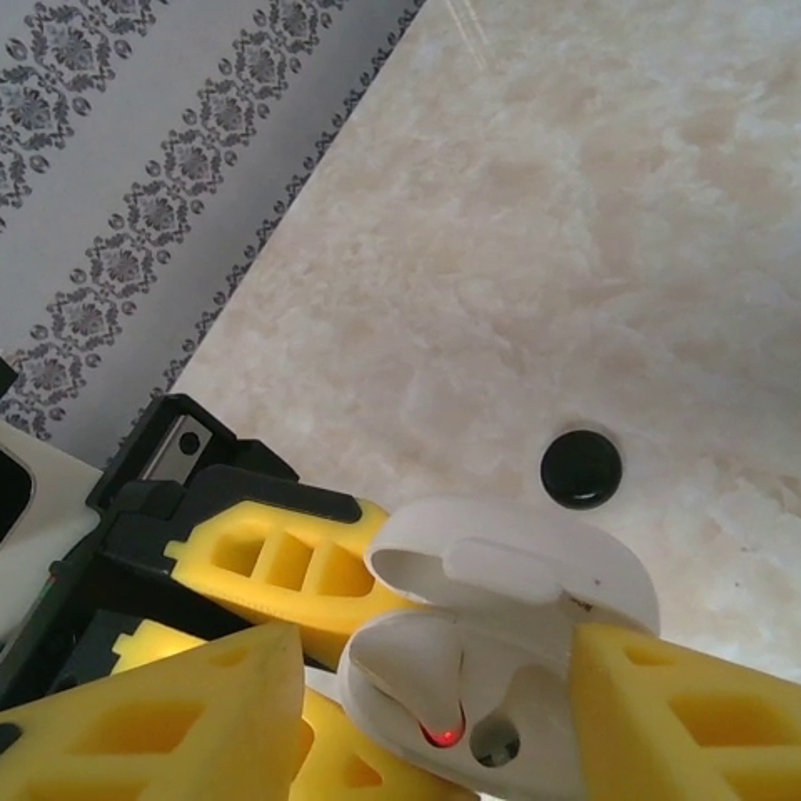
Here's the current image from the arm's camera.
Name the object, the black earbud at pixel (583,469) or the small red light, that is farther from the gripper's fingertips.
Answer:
The black earbud
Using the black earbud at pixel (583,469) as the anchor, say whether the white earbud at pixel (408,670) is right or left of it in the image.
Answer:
Left
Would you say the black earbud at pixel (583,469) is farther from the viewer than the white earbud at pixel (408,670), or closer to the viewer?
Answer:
Farther
